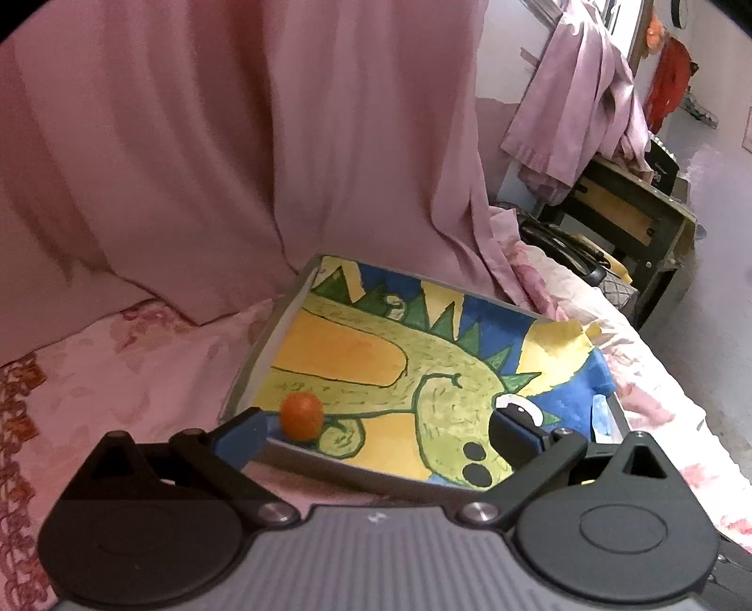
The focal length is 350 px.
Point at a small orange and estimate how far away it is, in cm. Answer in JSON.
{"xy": [301, 410], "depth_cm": 21.4}
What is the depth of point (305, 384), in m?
0.277
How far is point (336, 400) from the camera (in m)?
0.273
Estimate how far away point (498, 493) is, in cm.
6.6
